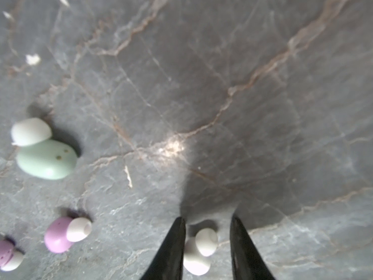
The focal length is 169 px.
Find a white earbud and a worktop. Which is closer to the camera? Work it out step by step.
White earbud: pixel (201, 250), depth ≈ 9.4 cm
Worktop: pixel (264, 96), depth ≈ 6.2 cm
Comparison: 6.2 < 9.4
Closer: worktop
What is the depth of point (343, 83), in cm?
5.7
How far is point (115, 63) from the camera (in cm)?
6.2
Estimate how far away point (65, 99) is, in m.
0.071
